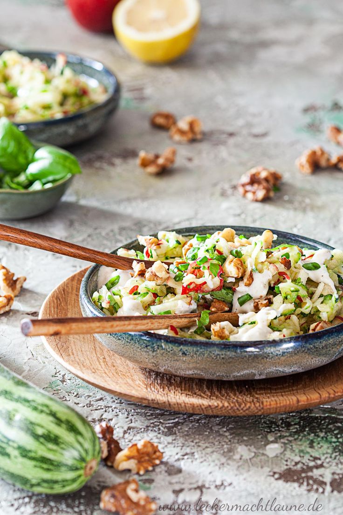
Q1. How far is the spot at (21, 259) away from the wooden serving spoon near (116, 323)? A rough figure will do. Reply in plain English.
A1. Going straight from the spot at (21, 259) to the wooden serving spoon near (116, 323) covers 11 in.

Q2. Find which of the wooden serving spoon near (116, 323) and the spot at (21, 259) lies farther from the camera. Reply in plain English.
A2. In this photo, of the wooden serving spoon near (116, 323) and the spot at (21, 259), the more distant one is the spot at (21, 259).

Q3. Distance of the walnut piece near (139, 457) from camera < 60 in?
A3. Yes.

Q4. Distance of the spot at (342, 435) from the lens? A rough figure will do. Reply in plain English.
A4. From the viewpoint of this photo, the spot at (342, 435) is 25 in away.

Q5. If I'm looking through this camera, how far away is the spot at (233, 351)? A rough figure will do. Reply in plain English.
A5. The camera is separated from the spot at (233, 351) by 24 in.

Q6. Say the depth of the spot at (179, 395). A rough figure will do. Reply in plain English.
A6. Looking through the camera, the spot at (179, 395) is about 25 in away.

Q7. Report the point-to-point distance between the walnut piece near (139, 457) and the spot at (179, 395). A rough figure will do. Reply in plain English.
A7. The vector from the walnut piece near (139, 457) to the spot at (179, 395) has a length of 2 in.

